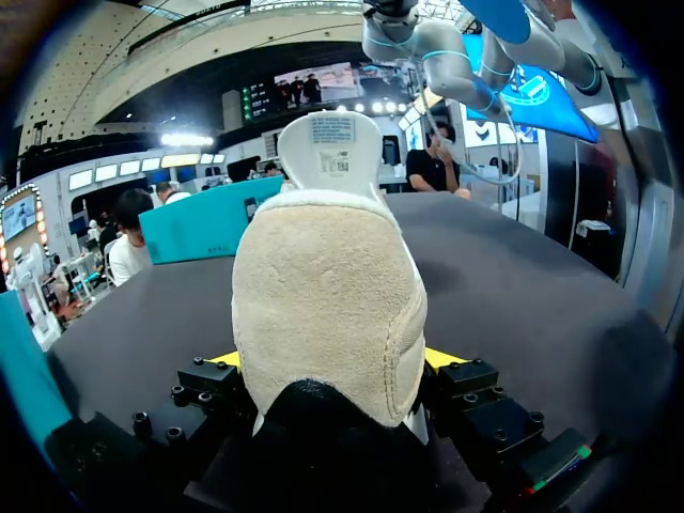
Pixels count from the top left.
<question>What's the range from the camera to the spot at [496, 300]?
A. 30.6 centimeters
B. 18.7 centimeters</question>
<answer>B. 18.7 centimeters</answer>
<question>What's the range from the camera to the spot at [415, 313]?
A. 10.6 centimeters
B. 6.7 centimeters</question>
<answer>B. 6.7 centimeters</answer>
<question>What's the range from the camera to the spot at [439, 442]?
A. 35.4 centimeters
B. 8.1 centimeters
C. 3.9 centimeters
D. 17.0 centimeters</question>
<answer>B. 8.1 centimeters</answer>
<question>What's the range from the camera to the spot at [460, 89]?
A. 28.4 centimeters
B. 14.8 centimeters
C. 54.3 centimeters
D. 7.8 centimeters</question>
<answer>A. 28.4 centimeters</answer>
<question>What's the range from the camera to the spot at [286, 279]?
A. 6.3 centimeters
B. 10.4 centimeters
C. 3.8 centimeters
D. 17.1 centimeters</question>
<answer>A. 6.3 centimeters</answer>
<question>What's the range from the camera to the spot at [457, 93]?
A. 19.5 centimeters
B. 29.5 centimeters
C. 8.5 centimeters
D. 12.9 centimeters</question>
<answer>B. 29.5 centimeters</answer>
<question>the depth at the spot at [258, 156]?
A. 3502.7 centimeters
B. 1878.3 centimeters
C. 1007.2 centimeters
D. 540.1 centimeters</question>
<answer>D. 540.1 centimeters</answer>
